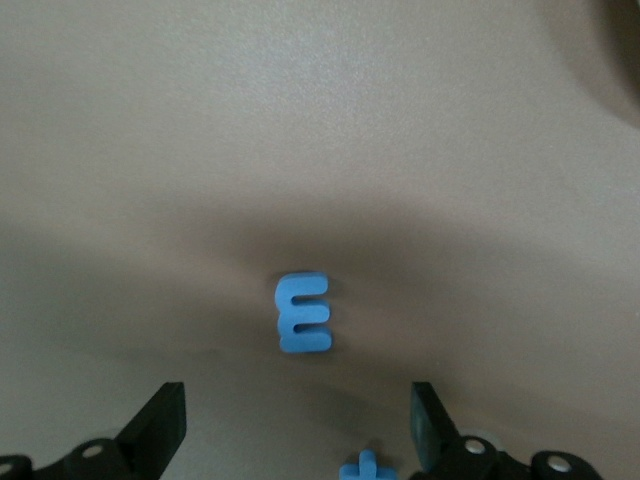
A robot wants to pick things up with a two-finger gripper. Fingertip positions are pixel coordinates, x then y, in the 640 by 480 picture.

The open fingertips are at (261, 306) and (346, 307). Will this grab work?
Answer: Yes

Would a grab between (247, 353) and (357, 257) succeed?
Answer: Yes

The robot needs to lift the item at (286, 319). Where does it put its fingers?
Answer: [[255, 310], [354, 308]]

